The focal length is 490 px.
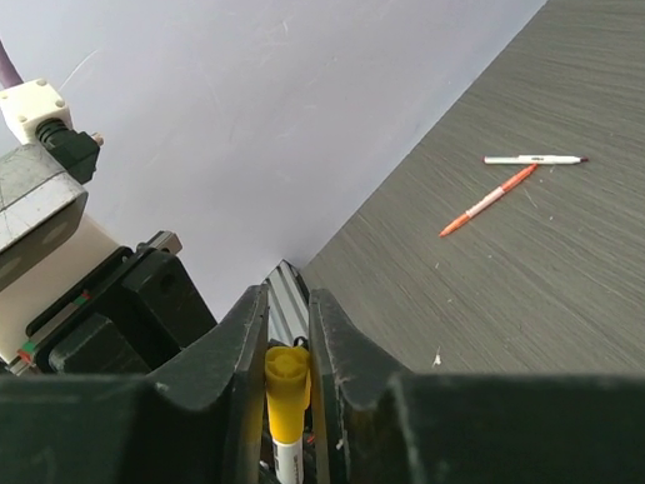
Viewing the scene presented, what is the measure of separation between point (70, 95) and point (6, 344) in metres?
0.58

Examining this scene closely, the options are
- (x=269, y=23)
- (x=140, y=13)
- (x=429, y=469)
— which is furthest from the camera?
(x=269, y=23)

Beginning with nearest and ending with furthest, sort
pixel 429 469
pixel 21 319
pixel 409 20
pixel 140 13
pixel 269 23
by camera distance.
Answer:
pixel 429 469 → pixel 21 319 → pixel 140 13 → pixel 269 23 → pixel 409 20

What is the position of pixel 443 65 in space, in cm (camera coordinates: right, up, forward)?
(19.2, 28.1, 78.8)

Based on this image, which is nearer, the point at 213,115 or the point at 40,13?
the point at 40,13

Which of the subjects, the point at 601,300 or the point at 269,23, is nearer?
the point at 601,300

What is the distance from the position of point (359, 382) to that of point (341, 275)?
649mm

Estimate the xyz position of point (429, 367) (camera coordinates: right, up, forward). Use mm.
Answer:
(113, -133, 529)

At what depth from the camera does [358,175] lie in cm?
83.5

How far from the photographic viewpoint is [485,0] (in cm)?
75.9

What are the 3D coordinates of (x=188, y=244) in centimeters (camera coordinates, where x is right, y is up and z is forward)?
(-22.3, -0.4, 80.2)

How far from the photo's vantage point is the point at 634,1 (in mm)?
598

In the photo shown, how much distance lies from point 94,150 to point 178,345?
80mm

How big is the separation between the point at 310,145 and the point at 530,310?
0.43 metres

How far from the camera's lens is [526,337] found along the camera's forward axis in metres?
0.47

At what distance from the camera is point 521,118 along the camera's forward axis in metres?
0.63

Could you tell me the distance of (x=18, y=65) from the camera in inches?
23.99

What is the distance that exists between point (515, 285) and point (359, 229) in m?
0.29

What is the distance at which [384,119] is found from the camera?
2.627ft

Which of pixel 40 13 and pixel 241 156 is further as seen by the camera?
pixel 241 156

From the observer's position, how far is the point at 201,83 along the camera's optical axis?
27.13 inches

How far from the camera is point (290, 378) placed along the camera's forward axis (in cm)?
12.0

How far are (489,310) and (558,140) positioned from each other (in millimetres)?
216
